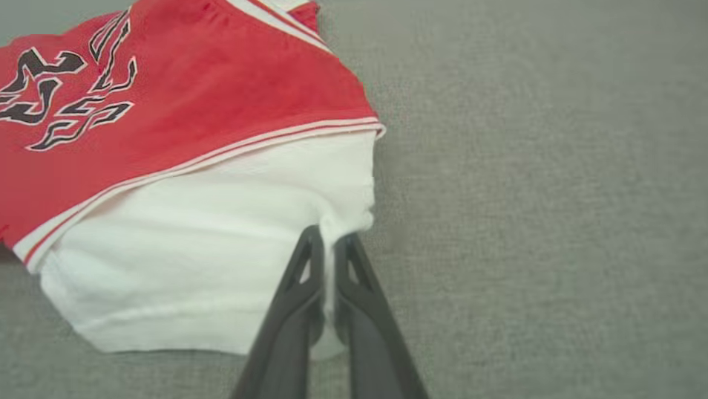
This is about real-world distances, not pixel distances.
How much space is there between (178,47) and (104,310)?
5.61 inches

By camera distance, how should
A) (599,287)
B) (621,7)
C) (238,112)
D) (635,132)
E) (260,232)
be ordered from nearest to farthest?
(260,232), (599,287), (238,112), (635,132), (621,7)

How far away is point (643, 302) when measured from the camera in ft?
0.499

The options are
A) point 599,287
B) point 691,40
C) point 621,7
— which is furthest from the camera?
point 621,7

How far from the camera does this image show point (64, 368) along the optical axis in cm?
13.6

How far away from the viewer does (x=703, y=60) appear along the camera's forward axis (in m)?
0.244

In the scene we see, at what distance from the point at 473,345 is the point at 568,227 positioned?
2.80 inches

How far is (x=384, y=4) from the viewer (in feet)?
0.972

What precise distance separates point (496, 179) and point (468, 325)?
2.93 inches

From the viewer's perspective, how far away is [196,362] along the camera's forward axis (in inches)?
5.43

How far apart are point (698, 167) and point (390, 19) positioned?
0.206 metres

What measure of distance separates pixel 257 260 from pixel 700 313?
171mm

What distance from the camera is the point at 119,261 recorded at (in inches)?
5.10

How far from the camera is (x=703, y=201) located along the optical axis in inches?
7.04

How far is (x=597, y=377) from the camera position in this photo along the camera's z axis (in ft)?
0.450

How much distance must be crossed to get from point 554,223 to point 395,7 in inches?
8.25

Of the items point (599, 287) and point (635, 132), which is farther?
point (635, 132)

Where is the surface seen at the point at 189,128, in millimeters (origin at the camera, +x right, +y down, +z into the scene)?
(-82, -36, 176)

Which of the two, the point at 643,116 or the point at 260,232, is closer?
the point at 260,232

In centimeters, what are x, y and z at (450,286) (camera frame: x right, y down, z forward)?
(4.0, 3.6, 15.5)

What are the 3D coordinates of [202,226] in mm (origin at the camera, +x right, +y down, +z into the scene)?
(-57, 10, 133)

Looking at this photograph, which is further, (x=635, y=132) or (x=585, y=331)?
(x=635, y=132)

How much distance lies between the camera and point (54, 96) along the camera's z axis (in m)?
0.210
